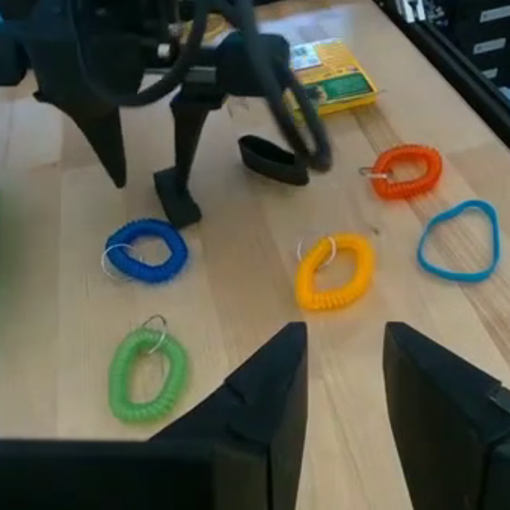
Which is the shorter reach from the fingertips, the orange coil at [393, 189] or the yellow coil at [349, 242]?
The yellow coil sits closer.
